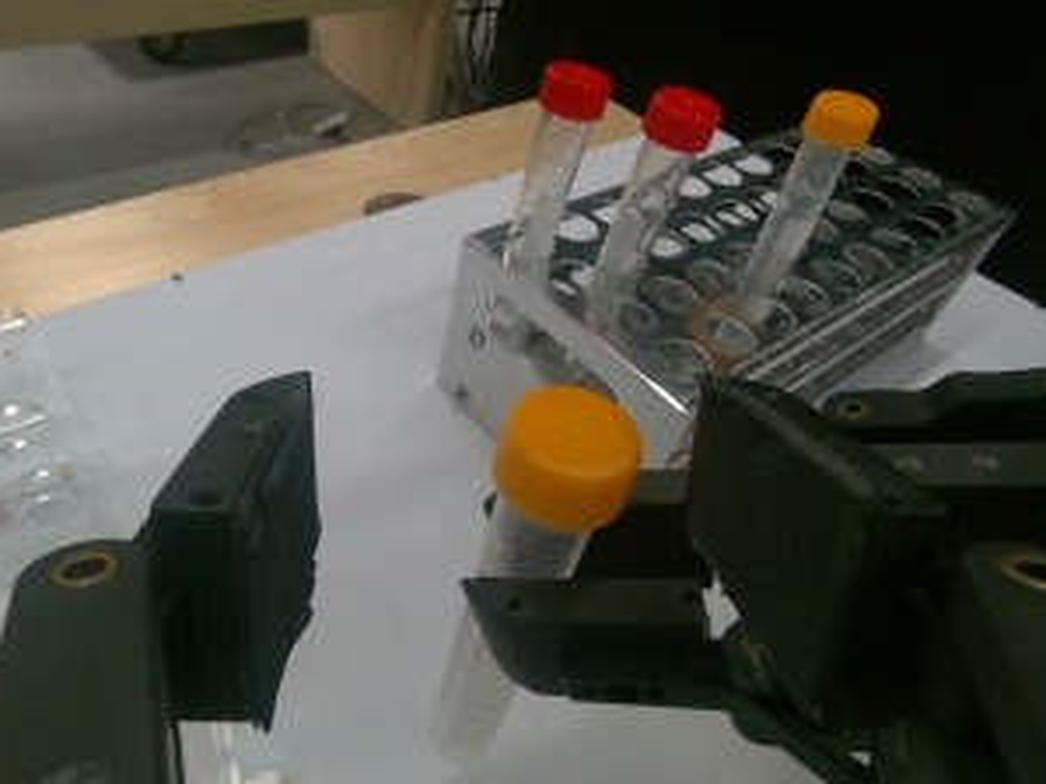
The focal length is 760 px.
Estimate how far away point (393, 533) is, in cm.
26.6
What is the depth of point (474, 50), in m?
1.827
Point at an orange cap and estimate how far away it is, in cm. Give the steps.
Position in the image: (568, 460)
Endpoints: (501, 436), (634, 480)
Size in the image = √((634 − 501)² + (480 − 436)²) = 140 px
Physical size ≈ 2.1 cm
Distance from the camera = focal length × physical size ÷ size in the image = 760 × 2.1 ÷ 140 = 11.4 cm
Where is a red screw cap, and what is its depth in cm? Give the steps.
Position in the image: (571, 82)
Endpoints: (544, 84), (605, 99)
Size in the image = √((605 − 544)² + (99 − 84)²) = 63 px
Physical size ≈ 1.9 cm
Distance from the camera = focal length × physical size ÷ size in the image = 760 × 1.9 ÷ 63 = 22.9 cm
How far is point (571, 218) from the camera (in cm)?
28.5
